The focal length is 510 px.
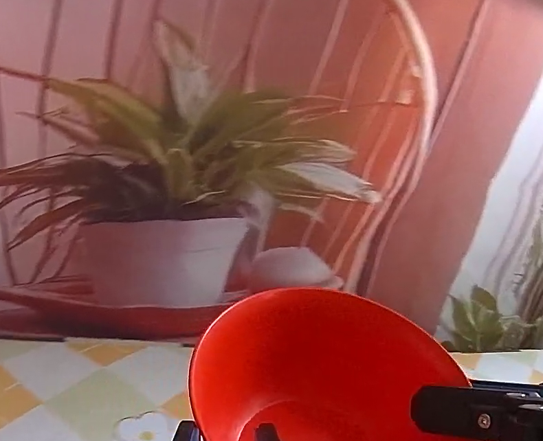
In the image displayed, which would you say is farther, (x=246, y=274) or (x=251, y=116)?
(x=246, y=274)

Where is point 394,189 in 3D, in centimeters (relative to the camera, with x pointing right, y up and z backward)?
(11.5, 3.1, -47.3)

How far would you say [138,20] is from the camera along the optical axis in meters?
0.302

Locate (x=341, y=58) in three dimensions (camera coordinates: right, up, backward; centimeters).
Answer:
(5.4, 12.4, -37.4)

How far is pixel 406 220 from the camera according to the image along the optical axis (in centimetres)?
50.7

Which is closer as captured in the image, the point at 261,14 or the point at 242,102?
the point at 261,14

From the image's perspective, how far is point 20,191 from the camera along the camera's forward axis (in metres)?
0.343

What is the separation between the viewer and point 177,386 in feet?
1.150

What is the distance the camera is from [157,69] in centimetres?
32.9

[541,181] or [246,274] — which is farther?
[541,181]

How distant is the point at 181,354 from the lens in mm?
387

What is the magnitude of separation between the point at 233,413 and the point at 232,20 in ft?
0.830

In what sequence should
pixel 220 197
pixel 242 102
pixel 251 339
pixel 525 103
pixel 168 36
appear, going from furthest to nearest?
1. pixel 525 103
2. pixel 220 197
3. pixel 242 102
4. pixel 168 36
5. pixel 251 339

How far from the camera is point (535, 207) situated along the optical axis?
1.823ft

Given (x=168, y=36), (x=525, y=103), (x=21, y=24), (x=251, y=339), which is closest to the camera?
(x=251, y=339)

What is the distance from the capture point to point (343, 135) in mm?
420

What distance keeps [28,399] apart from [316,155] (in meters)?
0.292

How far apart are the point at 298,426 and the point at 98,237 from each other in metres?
0.262

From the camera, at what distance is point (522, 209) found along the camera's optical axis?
550mm

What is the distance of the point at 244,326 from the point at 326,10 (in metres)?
0.249

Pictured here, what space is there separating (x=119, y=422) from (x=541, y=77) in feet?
1.595

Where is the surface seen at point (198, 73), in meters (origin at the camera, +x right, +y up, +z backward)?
(-0.048, 0.103, -0.344)

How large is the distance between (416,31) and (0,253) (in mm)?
373
